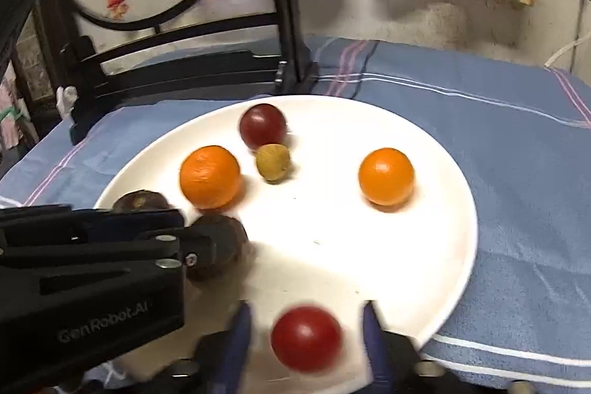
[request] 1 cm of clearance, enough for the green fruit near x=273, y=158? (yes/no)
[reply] no
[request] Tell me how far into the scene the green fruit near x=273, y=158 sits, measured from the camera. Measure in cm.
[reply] around 22.5 cm
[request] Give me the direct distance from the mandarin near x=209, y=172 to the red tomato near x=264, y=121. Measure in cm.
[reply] around 6.8 cm
